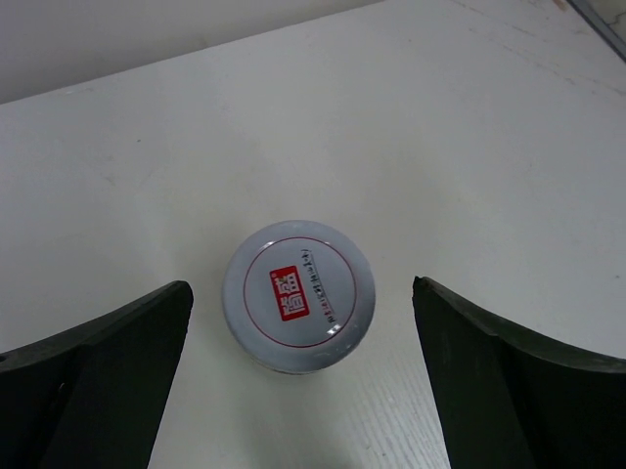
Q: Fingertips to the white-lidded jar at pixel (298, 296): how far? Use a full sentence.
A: From the fingertips, the distance to the white-lidded jar at pixel (298, 296) comes to 4 millimetres.
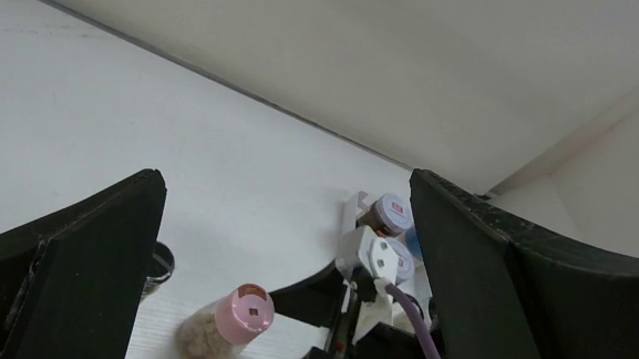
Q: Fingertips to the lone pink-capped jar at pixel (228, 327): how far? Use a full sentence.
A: From the fingertips, the distance to the lone pink-capped jar at pixel (228, 327) comes to 296 millimetres.
